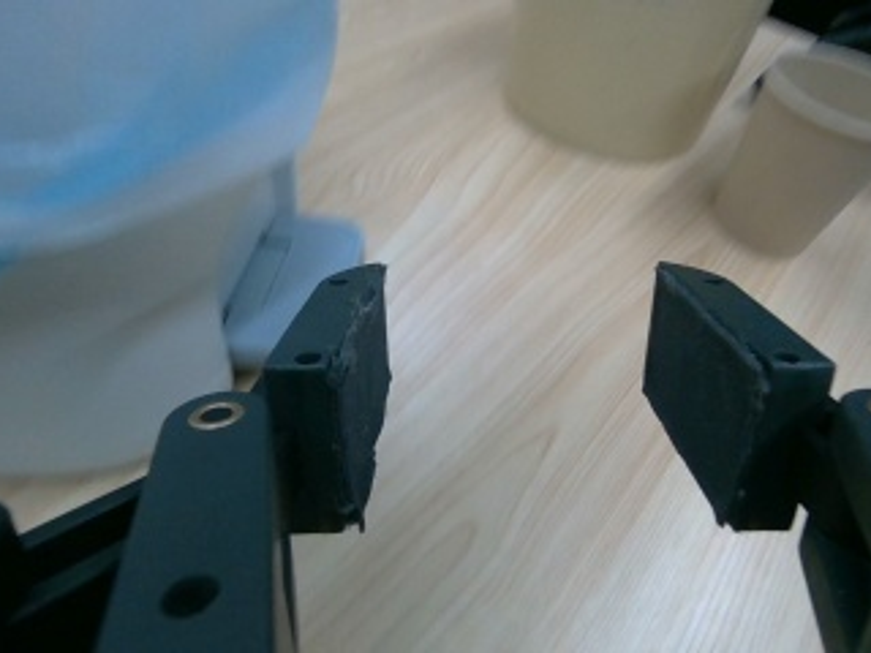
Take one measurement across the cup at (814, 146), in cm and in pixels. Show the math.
Actual span ≈ 6.5 cm
Opposite edges: (761, 91), (857, 191)
Span in the image = √((857 - 761)² + (191 - 91)²) = 139 px
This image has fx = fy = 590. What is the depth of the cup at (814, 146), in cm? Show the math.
Depth = focal length · actual span / span in the image = 590 · 6.5 / 139 = 27.6 cm
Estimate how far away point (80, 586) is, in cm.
6.4
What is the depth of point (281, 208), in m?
0.241
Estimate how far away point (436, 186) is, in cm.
31.1
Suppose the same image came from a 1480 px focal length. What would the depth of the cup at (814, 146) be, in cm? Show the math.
Depth = focal length · actual span / span in the image = 1480 · 6.5 / 139 = 69.2 cm
